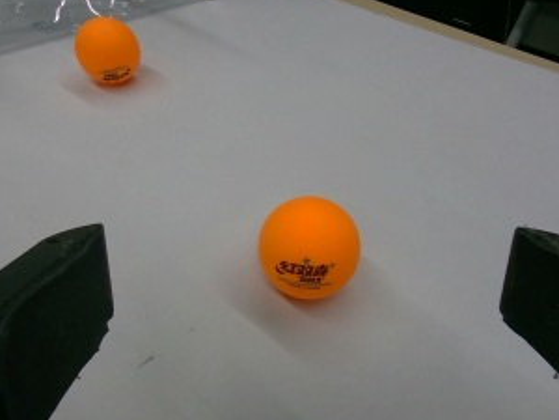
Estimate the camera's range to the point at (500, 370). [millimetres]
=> roughly 155 millimetres
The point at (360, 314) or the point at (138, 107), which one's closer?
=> the point at (360, 314)
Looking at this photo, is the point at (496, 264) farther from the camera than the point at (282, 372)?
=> yes
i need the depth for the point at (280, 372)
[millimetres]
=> roughly 145 millimetres
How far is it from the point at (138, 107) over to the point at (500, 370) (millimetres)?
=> roughly 237 millimetres
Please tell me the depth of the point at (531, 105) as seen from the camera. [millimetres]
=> roughly 302 millimetres
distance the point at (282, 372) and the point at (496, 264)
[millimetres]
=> roughly 116 millimetres
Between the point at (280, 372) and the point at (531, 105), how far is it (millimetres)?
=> roughly 279 millimetres
